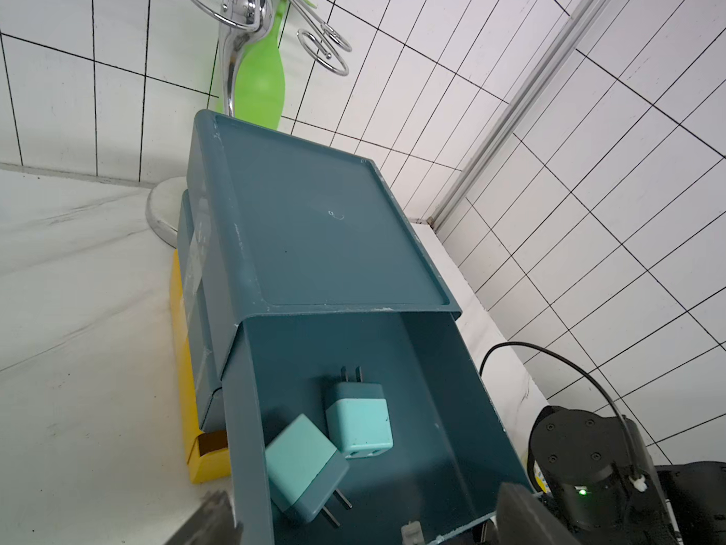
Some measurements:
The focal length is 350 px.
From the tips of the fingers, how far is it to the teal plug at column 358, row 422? about 5.6 inches
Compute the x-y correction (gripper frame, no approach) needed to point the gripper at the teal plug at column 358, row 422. right by 0.1 inches and down by 3.4 inches
